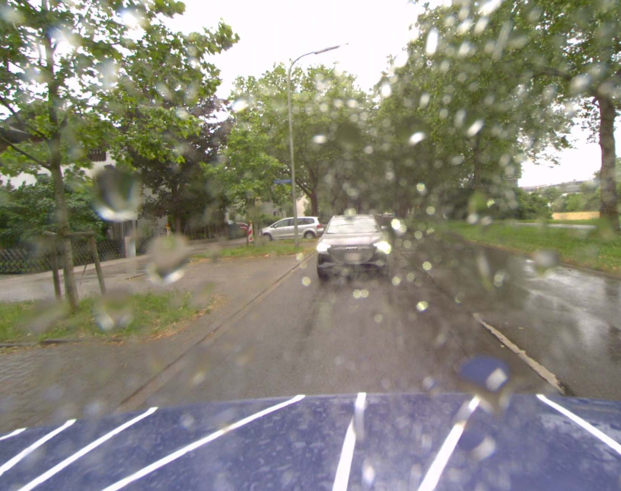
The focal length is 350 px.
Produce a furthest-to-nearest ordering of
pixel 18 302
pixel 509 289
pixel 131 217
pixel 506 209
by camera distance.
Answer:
1. pixel 506 209
2. pixel 131 217
3. pixel 18 302
4. pixel 509 289

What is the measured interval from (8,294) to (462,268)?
11.9 meters

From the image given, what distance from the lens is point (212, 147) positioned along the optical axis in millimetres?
21703

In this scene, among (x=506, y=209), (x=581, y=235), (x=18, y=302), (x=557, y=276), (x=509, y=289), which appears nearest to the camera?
(x=509, y=289)

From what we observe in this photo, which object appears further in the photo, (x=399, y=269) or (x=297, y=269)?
(x=297, y=269)

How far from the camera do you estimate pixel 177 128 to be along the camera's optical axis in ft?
25.8

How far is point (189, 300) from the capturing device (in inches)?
283

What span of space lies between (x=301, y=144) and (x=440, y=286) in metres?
22.9

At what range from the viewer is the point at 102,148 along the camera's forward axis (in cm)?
664

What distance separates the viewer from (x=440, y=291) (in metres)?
7.11

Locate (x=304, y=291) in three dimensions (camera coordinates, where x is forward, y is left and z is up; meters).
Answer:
(8.21, 0.07, -1.03)

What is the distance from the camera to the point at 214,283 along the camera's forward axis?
396 inches

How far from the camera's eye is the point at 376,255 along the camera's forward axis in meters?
8.54

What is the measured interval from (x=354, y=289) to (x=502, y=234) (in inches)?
499

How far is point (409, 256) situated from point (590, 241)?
255 inches

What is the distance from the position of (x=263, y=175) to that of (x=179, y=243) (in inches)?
364

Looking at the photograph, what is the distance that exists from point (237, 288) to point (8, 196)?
23.3 metres

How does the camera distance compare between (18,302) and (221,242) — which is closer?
(18,302)

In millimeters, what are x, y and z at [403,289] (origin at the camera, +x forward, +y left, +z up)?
(7542, -2103, -963)

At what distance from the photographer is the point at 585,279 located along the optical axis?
309 inches

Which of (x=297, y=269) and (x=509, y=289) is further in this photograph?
(x=297, y=269)

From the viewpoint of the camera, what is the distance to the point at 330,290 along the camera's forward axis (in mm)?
8120

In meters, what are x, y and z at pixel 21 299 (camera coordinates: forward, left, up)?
(9.45, 6.63, -1.19)
